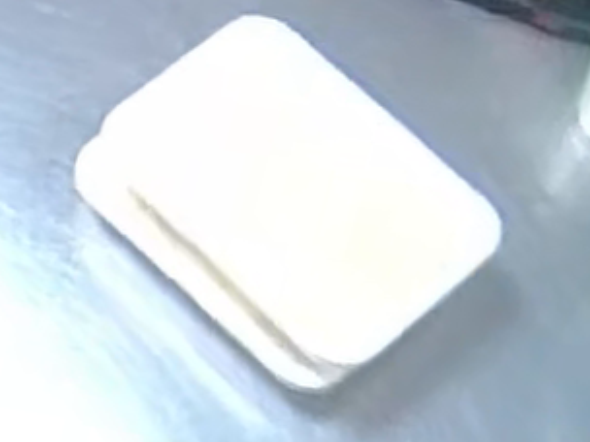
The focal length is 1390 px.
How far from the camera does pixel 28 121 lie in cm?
72.4

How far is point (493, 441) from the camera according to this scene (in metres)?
0.664

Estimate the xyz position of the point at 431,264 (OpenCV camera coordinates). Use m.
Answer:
(0.060, 0.020, 0.643)

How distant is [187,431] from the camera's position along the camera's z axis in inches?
25.52

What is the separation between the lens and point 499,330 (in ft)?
2.277

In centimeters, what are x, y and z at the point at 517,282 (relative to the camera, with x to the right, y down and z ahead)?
(10.7, 3.1, 71.0)

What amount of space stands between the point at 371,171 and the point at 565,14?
198 mm

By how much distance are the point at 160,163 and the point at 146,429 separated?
126mm

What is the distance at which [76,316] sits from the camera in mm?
669

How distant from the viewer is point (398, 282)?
64.2 centimetres

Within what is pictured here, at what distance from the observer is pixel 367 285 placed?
0.644m

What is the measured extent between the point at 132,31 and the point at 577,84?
0.779 ft

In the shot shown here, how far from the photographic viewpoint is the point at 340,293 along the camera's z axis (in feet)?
2.113

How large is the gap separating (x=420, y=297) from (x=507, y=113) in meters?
0.176

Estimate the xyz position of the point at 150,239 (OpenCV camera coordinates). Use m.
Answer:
(-0.068, 0.008, 0.658)

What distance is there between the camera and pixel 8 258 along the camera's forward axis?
2.223ft
